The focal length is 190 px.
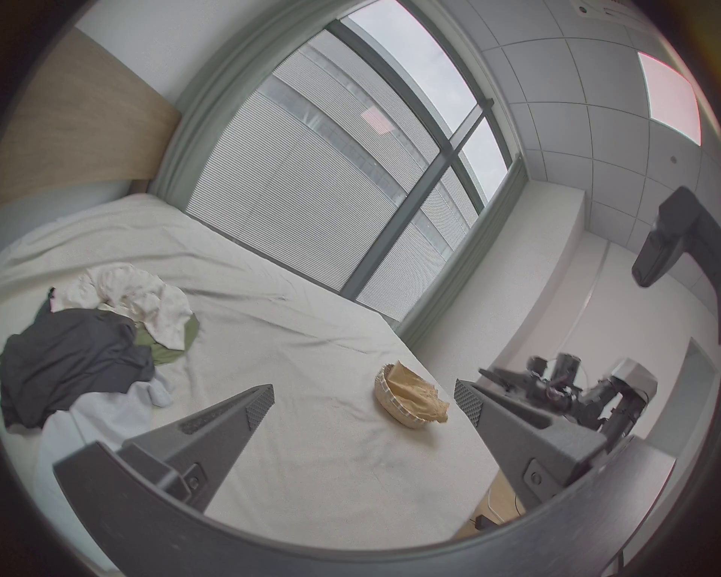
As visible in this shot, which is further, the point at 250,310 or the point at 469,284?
the point at 469,284

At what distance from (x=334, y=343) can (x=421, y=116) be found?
1.789 metres

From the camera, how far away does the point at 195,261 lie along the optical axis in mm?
588

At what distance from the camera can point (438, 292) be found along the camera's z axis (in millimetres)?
1905

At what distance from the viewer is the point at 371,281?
1.657 metres

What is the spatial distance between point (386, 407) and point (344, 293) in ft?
3.821

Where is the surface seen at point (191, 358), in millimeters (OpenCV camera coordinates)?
(-360, 149, 322)

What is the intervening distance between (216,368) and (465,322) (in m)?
2.120

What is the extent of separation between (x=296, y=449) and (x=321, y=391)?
200 millimetres

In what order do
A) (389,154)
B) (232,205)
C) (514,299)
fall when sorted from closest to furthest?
1. (232,205)
2. (389,154)
3. (514,299)

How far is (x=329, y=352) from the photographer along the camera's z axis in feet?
2.331

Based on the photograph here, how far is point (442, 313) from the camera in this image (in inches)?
81.57

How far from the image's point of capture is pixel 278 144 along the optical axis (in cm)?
99.5

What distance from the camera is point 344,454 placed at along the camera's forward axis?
361mm

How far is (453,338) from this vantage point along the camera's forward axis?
1.920 metres

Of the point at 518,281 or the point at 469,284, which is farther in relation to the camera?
the point at 469,284

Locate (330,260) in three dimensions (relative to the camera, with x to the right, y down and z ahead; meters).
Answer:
(-0.230, -0.222, 1.523)

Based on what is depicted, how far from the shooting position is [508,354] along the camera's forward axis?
1.710 meters

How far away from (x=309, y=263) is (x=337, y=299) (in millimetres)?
350

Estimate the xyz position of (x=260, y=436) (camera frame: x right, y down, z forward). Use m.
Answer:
(-0.189, 0.282, 0.290)

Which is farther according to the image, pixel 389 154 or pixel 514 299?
pixel 514 299

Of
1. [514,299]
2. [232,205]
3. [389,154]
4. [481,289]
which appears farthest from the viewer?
[481,289]

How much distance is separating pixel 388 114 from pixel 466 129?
0.842 m
